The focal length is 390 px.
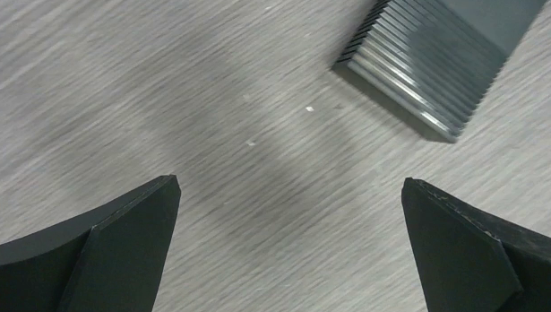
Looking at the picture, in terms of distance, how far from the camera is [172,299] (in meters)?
0.20

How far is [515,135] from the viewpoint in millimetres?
209

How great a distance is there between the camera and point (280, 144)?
198 millimetres

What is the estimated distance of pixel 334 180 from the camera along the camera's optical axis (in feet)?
0.67

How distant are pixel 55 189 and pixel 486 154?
224 mm

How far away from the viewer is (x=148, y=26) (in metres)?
0.18

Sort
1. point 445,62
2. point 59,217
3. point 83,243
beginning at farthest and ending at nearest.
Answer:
point 59,217 → point 445,62 → point 83,243

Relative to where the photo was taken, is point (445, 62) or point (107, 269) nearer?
point (107, 269)

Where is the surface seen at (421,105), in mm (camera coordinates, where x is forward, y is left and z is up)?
(175, -68, 23)

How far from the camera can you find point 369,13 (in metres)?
0.19

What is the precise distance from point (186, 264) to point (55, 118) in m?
0.10

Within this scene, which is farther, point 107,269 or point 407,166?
point 407,166

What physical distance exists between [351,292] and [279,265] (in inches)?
1.70

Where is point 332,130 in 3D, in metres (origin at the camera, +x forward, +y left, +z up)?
(0.199, -0.030, 0.013)

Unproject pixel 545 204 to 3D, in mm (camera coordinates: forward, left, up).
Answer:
(216, -157, -28)

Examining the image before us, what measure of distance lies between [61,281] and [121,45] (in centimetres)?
13.4

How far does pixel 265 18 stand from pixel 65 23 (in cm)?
9.3

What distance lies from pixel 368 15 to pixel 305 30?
0.105 feet

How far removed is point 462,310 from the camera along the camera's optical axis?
9.7 cm

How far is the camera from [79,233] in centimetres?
9.3

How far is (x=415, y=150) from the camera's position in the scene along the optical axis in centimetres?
20.5

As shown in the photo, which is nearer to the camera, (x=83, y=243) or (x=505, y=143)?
(x=83, y=243)

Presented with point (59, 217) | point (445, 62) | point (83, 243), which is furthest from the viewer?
point (59, 217)
